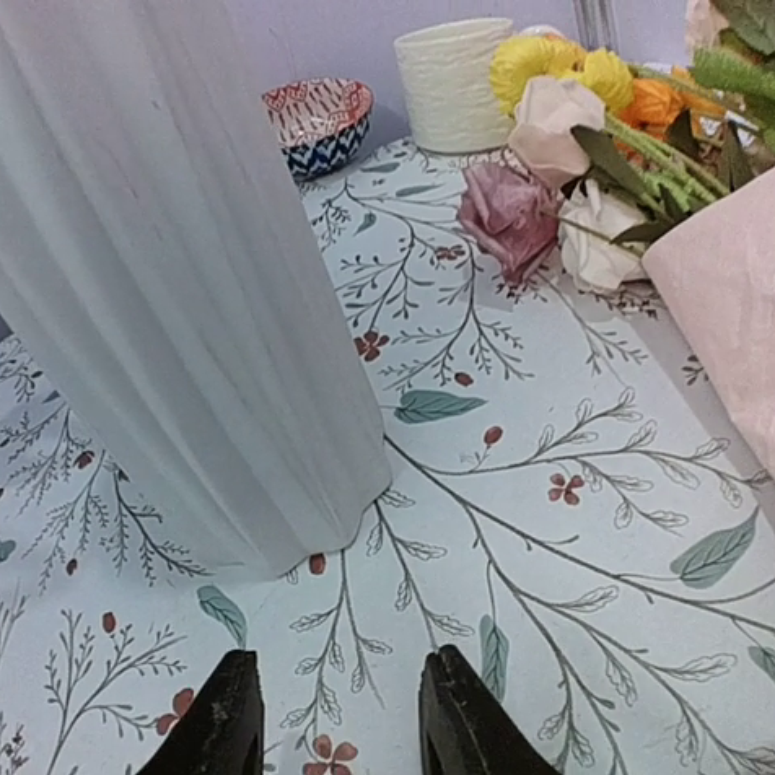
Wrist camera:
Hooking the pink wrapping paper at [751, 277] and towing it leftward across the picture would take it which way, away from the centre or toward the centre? Toward the centre.
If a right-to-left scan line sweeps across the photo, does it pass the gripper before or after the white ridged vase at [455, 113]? After.
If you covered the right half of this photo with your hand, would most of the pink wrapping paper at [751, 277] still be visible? No.
